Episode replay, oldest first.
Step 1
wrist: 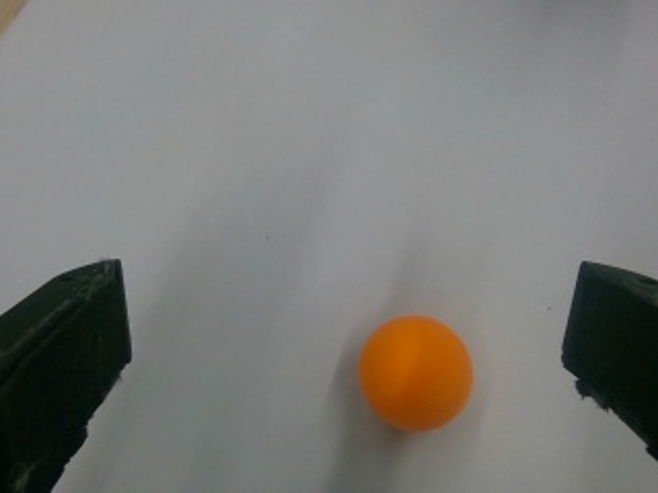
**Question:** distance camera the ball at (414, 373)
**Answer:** About 0.150 meters.

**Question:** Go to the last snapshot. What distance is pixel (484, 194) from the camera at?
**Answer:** About 0.213 meters.

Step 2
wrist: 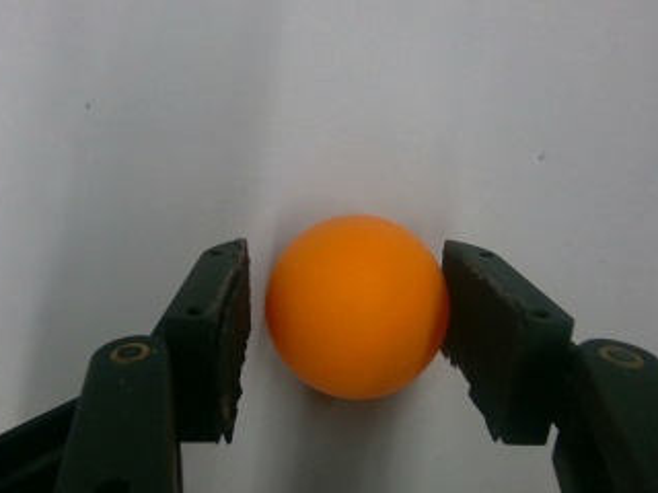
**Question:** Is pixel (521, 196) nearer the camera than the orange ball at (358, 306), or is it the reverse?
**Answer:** The orange ball at (358, 306).

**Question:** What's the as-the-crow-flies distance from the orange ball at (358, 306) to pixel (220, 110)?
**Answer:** About 0.078 meters.

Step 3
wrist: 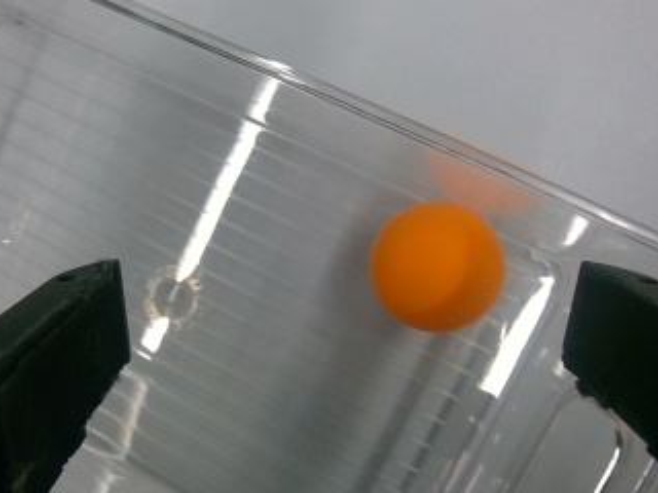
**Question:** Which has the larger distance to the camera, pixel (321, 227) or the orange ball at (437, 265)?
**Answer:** Pixel (321, 227).

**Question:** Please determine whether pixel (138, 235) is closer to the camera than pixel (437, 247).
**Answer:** No.

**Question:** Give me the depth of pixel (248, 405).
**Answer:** About 0.179 meters.

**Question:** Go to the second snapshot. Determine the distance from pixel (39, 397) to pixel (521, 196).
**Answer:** About 0.147 meters.

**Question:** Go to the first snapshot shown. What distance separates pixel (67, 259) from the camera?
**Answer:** About 0.226 meters.

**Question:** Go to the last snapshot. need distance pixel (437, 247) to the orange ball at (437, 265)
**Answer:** About 0.005 meters.

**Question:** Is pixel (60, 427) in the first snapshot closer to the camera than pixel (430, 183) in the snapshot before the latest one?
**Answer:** Yes.

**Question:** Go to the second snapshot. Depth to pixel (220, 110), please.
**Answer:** About 0.125 meters.

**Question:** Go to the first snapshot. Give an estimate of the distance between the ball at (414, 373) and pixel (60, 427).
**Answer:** About 0.111 meters.

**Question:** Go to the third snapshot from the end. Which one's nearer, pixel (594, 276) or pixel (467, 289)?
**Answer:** Pixel (594, 276).

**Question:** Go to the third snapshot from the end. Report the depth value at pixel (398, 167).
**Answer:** About 0.224 meters.

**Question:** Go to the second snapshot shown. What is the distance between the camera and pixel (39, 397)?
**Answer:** About 0.124 meters.

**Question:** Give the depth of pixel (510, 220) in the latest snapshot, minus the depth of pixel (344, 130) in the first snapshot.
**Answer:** -0.071 meters.

